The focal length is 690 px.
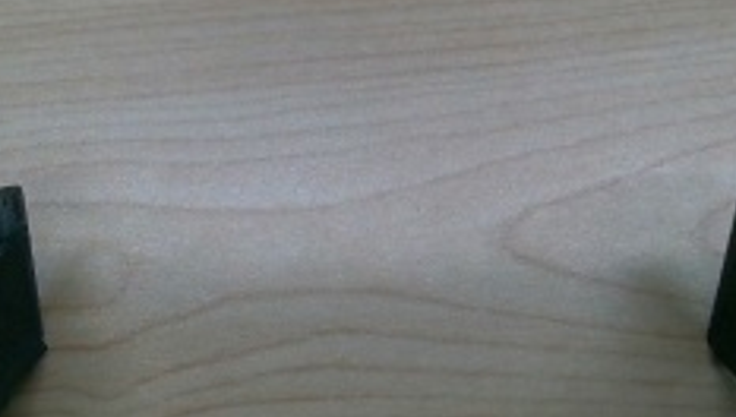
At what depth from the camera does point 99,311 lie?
0.093m

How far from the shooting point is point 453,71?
0.109m

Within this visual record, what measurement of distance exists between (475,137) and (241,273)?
0.041m

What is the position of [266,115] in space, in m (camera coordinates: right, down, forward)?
(-0.016, -0.014, 0.104)

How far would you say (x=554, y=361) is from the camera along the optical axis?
0.096 metres

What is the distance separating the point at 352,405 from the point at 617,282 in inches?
1.62

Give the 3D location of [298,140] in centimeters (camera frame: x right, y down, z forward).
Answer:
(-1.1, -1.0, 10.3)

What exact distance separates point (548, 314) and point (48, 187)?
0.244 feet

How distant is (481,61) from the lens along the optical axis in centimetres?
11.0

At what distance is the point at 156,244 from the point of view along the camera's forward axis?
97 mm

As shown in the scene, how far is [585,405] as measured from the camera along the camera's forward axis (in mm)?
95

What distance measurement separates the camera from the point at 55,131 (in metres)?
0.101

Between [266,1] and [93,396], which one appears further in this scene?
[266,1]

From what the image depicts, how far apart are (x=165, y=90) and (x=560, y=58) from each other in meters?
0.062

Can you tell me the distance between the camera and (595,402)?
9.5cm

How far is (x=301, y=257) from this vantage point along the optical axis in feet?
0.321

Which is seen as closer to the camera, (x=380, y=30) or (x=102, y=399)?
(x=102, y=399)

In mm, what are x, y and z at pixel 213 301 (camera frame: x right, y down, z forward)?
(-22, 13, 95)

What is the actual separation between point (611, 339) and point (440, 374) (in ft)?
0.079

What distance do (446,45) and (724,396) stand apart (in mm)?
64
